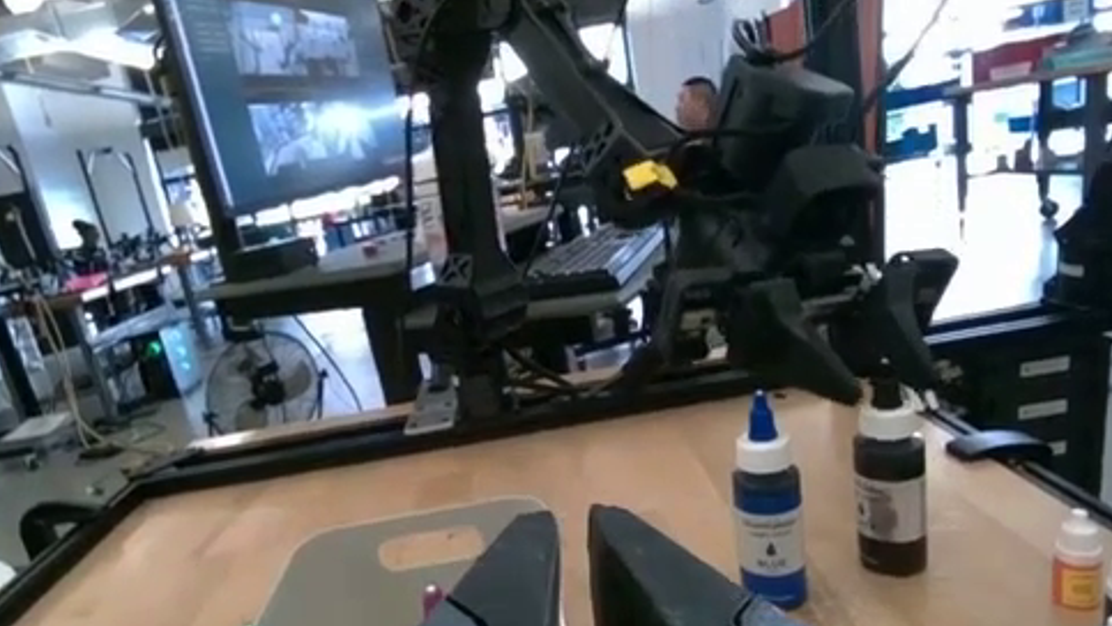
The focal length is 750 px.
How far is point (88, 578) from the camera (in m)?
0.612
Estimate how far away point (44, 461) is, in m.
4.054
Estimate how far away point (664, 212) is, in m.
0.509
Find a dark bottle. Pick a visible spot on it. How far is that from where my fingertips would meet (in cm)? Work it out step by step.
Where the fingertips would meet: pixel (565, 528), depth: about 11.0 cm
Dark bottle: pixel (887, 443), depth: about 39.1 cm
Ahead = object depth - fingertip depth = 39.1 - 11.0 = 28.1 cm
Right of the fingertips: about 19.6 cm
Down from the fingertips: about 0.5 cm
Total distance = sqrt(ahead^2 + right^2 + down^2) = sqrt(28.1^2 + 19.6^2 + 0.5^2) = 34.3 cm
